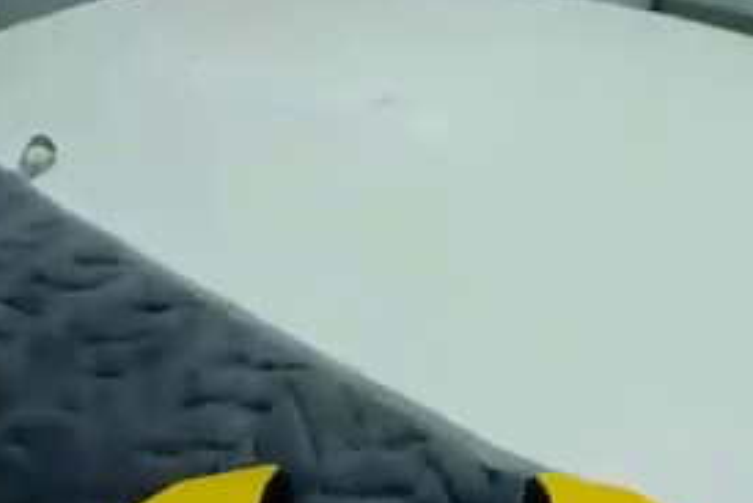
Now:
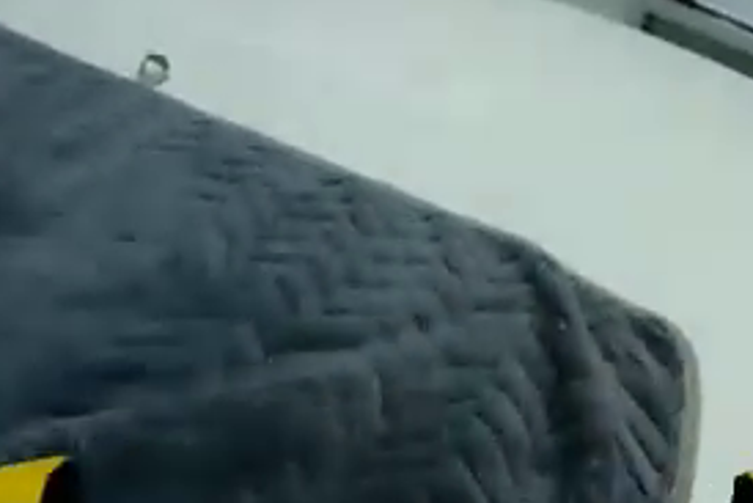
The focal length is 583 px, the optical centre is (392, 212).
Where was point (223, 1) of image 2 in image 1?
[188, 47]
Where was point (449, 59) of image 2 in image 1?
[428, 71]
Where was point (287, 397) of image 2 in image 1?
out of view
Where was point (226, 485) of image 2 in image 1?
out of view
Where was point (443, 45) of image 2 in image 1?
[423, 57]
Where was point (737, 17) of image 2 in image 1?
out of view
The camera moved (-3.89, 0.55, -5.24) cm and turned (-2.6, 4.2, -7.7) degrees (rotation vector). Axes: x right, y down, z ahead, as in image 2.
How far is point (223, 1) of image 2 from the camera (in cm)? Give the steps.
Same point in image 1: (188, 47)
Lens distortion: too large to triangulate
Depth ≈ 56.7 cm
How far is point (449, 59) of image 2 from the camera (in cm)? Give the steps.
Same point in image 1: (428, 71)
Lens distortion: small
Without the rotation = (428, 71) rotated by (2.6, -4.2, 7.7) degrees = (406, 47)
Shift in x = 406 - 449 = -43 px
Pixels from centre = 406 - 392 = 14 px
Depth = (focal length * move right - pixels from centre * move ahead) / shift = (583 * (-3.89) - 14 * (-5.24)) / (-43) = (-2267.87 - (-73.36)) / (-43) = -2194.51 / (-43) = 51.0 cm
